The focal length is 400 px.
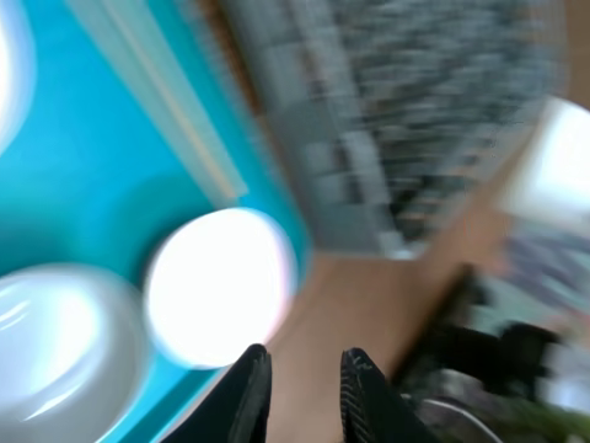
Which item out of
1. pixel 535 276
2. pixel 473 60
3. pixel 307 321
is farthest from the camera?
pixel 535 276

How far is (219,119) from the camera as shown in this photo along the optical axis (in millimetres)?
345

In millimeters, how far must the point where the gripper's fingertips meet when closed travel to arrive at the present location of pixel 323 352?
375

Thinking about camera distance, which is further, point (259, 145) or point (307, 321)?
point (307, 321)

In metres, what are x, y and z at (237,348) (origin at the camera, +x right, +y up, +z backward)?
(-0.046, -0.103, -0.322)

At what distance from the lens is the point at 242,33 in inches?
13.34

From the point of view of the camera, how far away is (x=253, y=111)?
1.201 feet

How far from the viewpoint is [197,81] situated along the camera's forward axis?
1.083 ft

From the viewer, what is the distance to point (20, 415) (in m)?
0.261

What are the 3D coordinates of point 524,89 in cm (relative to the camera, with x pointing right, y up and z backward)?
(34.5, 19.9, -58.5)

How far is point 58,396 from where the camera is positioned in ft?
0.902

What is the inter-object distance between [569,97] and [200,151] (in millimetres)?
773

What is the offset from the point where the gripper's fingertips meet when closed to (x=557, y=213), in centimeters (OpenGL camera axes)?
(16.9, 3.9, -15.7)

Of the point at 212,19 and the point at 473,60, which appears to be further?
the point at 473,60

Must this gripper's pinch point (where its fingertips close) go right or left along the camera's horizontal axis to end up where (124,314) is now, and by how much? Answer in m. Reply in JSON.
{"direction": "left", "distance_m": 0.121}

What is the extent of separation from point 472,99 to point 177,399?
20.52 inches

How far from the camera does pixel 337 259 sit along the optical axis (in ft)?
1.502

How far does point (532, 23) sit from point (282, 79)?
491 mm

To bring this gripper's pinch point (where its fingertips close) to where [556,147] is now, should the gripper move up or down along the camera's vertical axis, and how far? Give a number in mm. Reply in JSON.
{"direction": "up", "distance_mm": 79}

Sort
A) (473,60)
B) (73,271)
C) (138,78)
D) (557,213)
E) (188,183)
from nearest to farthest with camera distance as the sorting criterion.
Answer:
1. (557,213)
2. (73,271)
3. (138,78)
4. (188,183)
5. (473,60)

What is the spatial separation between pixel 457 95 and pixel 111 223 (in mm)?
469

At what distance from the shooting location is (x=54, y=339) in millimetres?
275

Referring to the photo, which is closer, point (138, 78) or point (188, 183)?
point (138, 78)

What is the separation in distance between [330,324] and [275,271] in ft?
0.468

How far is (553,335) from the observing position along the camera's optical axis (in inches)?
18.64

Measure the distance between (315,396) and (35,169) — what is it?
352 mm

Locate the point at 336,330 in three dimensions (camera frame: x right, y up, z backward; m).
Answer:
(0.048, -0.127, -0.462)
